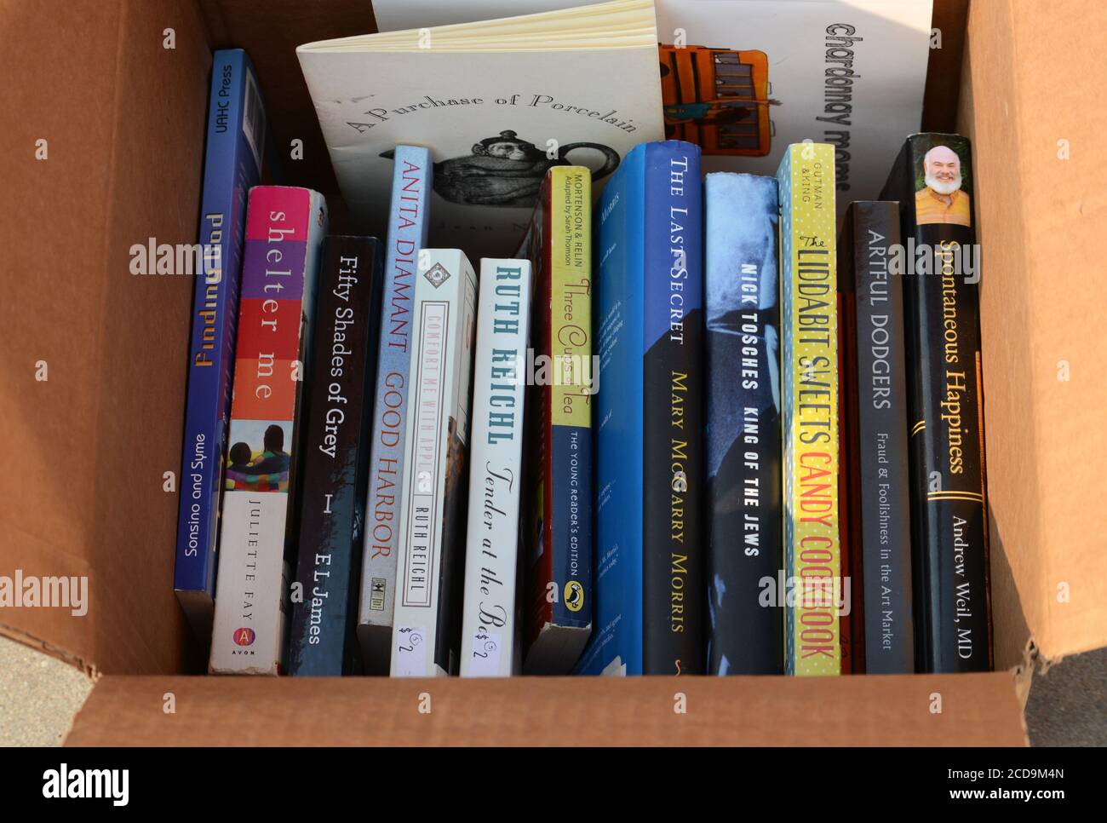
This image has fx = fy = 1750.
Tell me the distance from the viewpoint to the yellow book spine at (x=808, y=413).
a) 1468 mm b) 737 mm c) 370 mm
b) 737 mm
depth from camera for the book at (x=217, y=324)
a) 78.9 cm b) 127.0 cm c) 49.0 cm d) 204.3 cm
a) 78.9 cm
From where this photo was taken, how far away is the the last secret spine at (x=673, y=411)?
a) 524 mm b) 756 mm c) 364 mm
b) 756 mm
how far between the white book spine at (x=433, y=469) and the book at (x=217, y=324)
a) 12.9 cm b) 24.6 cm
a) 12.9 cm
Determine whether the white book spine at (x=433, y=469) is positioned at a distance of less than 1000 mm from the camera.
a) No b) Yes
b) Yes
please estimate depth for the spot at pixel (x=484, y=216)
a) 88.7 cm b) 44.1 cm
a) 88.7 cm
